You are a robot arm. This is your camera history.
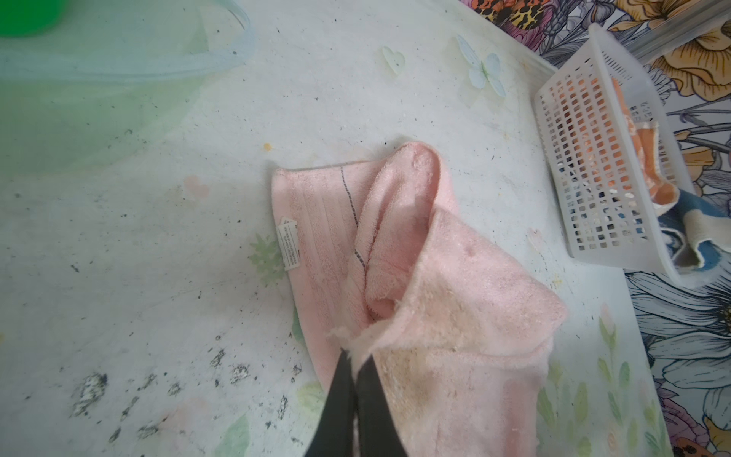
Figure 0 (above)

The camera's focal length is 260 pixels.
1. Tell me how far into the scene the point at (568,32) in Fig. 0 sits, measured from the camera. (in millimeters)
around 515 mm
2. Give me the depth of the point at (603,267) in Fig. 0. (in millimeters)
around 445 mm
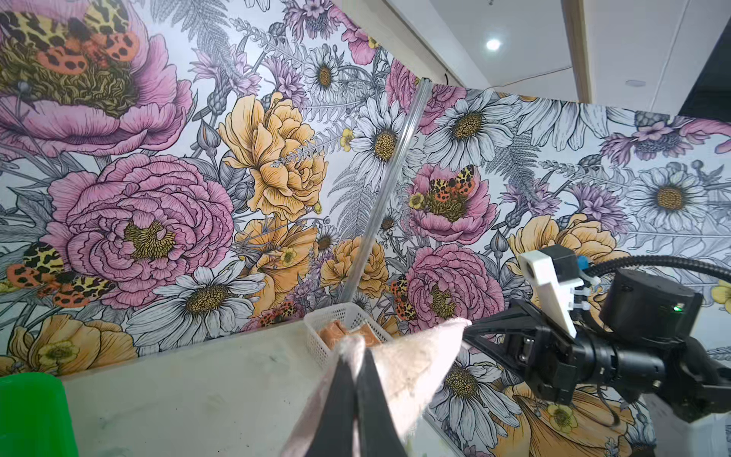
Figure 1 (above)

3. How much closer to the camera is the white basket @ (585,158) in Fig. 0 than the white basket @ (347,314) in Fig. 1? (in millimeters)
634 mm
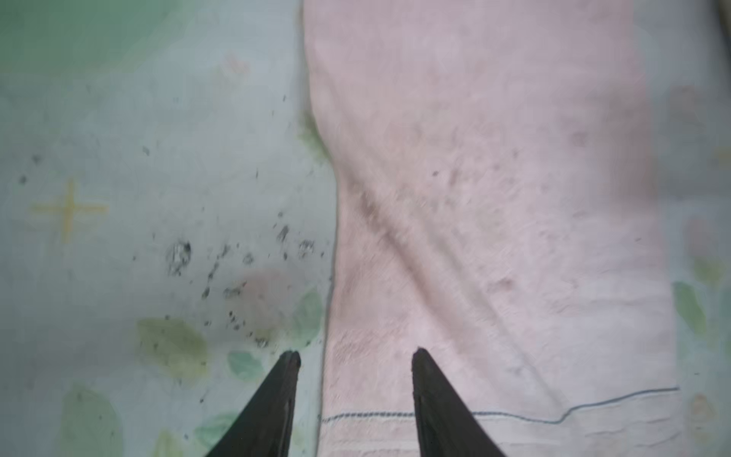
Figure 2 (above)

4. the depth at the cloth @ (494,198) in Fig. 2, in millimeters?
around 193 mm
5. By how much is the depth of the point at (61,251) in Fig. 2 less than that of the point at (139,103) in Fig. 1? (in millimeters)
355 mm
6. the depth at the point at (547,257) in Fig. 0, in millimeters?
around 367 mm
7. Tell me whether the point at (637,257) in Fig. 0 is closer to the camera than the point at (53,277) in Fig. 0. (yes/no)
no
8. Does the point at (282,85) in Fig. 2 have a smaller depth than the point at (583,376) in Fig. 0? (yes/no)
yes
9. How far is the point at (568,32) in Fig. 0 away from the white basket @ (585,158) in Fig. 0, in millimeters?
around 322 mm
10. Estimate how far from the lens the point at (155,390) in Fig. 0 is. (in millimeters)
around 143 mm
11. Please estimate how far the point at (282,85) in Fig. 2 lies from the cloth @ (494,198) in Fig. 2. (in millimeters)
around 168 mm
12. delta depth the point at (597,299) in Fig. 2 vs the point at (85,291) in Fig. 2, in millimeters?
around 67 mm
